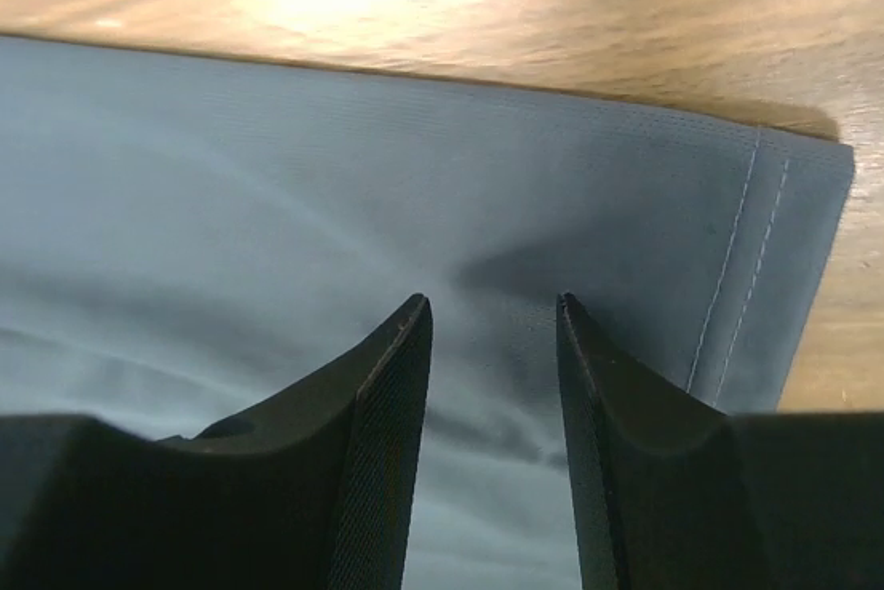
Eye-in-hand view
tool tip to the grey cloth at pixel x=215, y=221 along axis ... 3.7 centimeters
the grey cloth at pixel x=215, y=221 sideways correction ... 8.1 centimeters to the left
